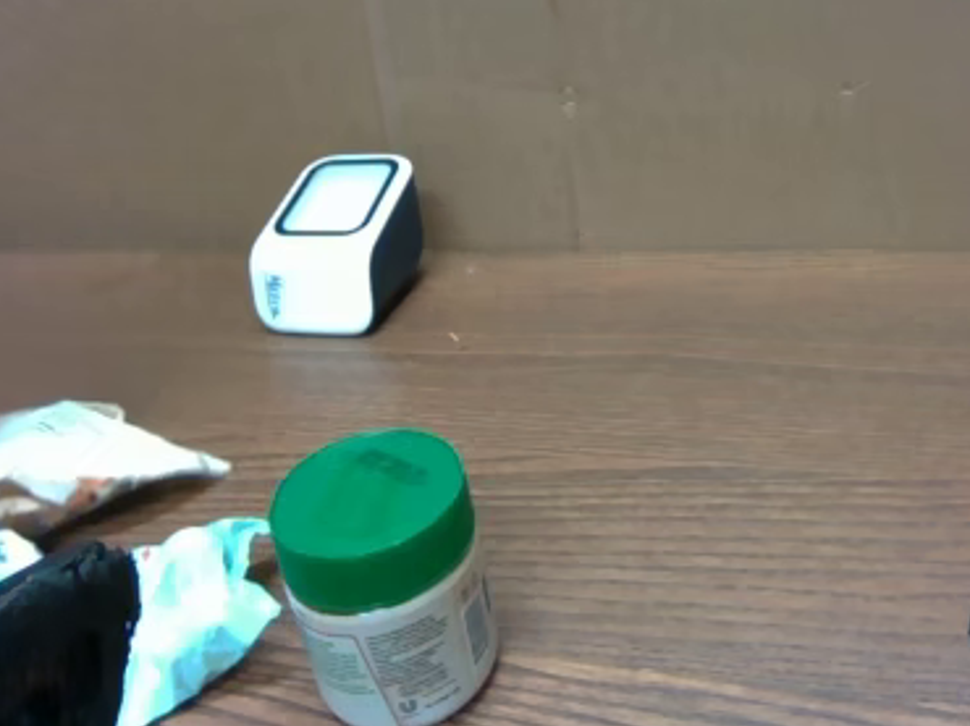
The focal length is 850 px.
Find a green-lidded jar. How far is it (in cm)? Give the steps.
Pixel: (373, 507)
Opposite edges: (292, 605), (480, 558)
Span in the image = √((480 − 292)² + (605 − 558)²) = 194 px
True span ≈ 6.1 cm
Distance from the camera = focal length × true span / span in the image = 850 × 6.1 / 194 = 26.7 cm
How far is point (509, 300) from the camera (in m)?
0.594
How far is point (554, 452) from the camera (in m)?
0.429
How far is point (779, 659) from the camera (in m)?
0.304
